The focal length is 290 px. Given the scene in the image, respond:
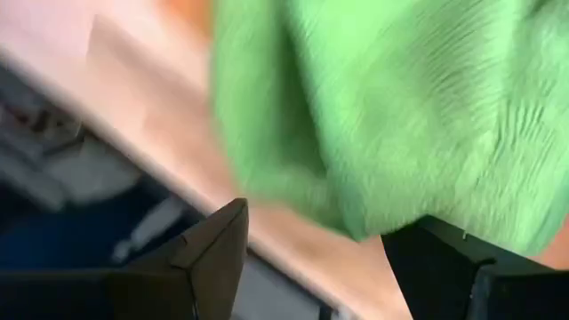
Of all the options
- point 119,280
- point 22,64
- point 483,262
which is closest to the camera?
point 119,280

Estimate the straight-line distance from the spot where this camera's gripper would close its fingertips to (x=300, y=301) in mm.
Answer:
220

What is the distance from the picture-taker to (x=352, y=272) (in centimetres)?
25.4

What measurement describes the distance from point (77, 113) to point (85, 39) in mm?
71

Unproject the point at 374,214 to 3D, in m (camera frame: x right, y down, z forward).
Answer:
(0.026, 0.017, 0.089)

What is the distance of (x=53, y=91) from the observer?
28.5cm

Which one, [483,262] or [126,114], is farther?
[126,114]

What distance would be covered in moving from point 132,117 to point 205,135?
79 mm

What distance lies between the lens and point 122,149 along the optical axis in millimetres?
285

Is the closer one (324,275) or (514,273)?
(514,273)

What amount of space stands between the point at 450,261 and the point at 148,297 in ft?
0.209

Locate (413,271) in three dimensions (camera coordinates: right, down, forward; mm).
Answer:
(36, 32, 82)

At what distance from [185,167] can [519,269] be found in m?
0.256

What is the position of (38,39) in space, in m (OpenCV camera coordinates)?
(-0.231, -0.112, 0.263)

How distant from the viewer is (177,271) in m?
0.056

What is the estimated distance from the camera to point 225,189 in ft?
0.869

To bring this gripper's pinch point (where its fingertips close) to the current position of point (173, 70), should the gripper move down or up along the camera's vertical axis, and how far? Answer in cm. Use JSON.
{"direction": "up", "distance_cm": 9.1}

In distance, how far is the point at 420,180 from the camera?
0.089 metres

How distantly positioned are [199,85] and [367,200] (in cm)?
18.5

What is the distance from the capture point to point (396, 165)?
0.088 m

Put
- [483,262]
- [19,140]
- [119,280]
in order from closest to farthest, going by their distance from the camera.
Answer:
[119,280] < [483,262] < [19,140]

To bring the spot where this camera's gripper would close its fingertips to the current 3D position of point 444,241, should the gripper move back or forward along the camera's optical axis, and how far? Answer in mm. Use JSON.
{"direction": "back", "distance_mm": 38}

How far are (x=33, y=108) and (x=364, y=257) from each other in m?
0.316

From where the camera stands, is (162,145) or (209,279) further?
(162,145)

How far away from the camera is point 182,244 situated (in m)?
0.069

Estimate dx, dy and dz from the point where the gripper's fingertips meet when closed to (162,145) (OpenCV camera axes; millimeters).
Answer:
(-129, -33, 158)

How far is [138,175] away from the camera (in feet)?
0.944
